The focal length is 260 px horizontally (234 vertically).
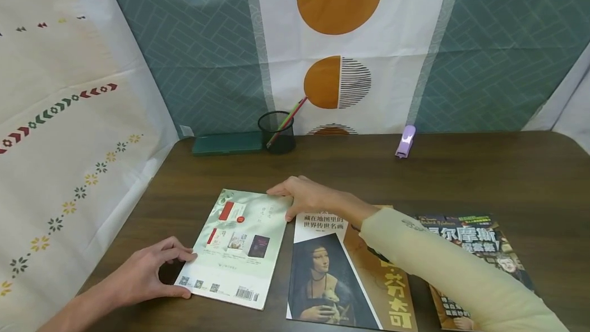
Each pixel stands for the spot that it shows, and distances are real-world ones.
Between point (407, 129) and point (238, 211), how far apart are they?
0.435 meters

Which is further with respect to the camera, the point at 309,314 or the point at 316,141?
the point at 316,141

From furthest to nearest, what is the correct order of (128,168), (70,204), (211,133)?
1. (211,133)
2. (128,168)
3. (70,204)

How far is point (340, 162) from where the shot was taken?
66.3cm

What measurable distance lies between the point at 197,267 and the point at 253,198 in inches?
7.30

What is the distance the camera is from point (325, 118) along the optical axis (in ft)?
2.258

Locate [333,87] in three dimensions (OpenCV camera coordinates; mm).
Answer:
(90, -203, 613)

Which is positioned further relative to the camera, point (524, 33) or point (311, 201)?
point (524, 33)

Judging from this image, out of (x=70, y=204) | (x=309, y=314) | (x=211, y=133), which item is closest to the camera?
(x=309, y=314)

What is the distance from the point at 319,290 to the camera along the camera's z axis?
0.449 meters

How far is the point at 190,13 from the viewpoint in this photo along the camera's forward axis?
0.465 meters

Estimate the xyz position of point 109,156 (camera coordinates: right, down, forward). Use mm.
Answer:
(-430, -24, 588)

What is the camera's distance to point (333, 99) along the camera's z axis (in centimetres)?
63.6

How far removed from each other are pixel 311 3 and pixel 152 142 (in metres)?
0.536

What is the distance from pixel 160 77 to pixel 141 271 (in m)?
0.464

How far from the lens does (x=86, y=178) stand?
0.527 meters

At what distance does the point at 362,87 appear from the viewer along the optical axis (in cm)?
61.2

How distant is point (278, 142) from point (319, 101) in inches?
6.26

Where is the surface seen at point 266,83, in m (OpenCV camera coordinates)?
(-0.066, -0.215, 0.611)

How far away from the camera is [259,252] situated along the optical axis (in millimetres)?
502

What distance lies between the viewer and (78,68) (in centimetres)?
47.9

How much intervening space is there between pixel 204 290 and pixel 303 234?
0.671 ft

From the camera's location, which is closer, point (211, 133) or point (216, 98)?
point (216, 98)
